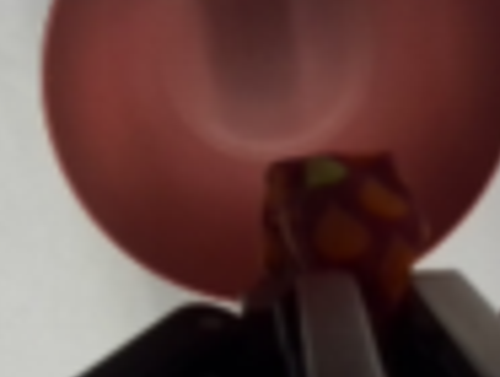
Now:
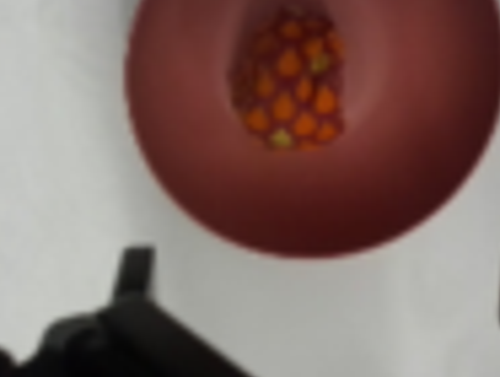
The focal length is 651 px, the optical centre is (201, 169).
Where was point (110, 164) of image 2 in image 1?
[42, 178]
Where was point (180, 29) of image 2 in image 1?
[120, 19]
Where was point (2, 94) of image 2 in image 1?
out of view
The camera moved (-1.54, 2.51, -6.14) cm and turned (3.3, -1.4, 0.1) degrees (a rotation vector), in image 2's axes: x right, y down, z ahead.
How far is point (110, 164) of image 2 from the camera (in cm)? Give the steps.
Match in image 1: (42, 178)
Lens distortion: small
Corrected for the turn = (42, 178) rotated by (-3.3, 1.4, -0.1) degrees = (58, 216)
Parallax in x = 58 - 110 = -52 px
Pixels from centre = 58 - 201 = -143 px
Depth = (focal length * move right - pixels from centre * move ahead) / parallax = (651 * (-1.54) - (-143) * (-6.14)) / (-52) = (-1002.54 - 878.02) / (-52) = -1880.56 / (-52) = 36.2 cm
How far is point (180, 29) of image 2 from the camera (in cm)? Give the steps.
Match in image 1: (120, 19)
Lens distortion: small
Corrected for the turn = (120, 19) rotated by (-3.3, 1.4, -0.1) degrees = (137, 58)
Parallax in x = 137 - 180 = -43 px
Pixels from centre = 137 - 201 = -64 px
Depth = (focal length * move right - pixels from centre * move ahead) / parallax = (651 * (-1.54) - (-64) * (-6.14)) / (-43) = (-1002.54 - 392.96) / (-43) = -1395.5 / (-43) = 32.5 cm
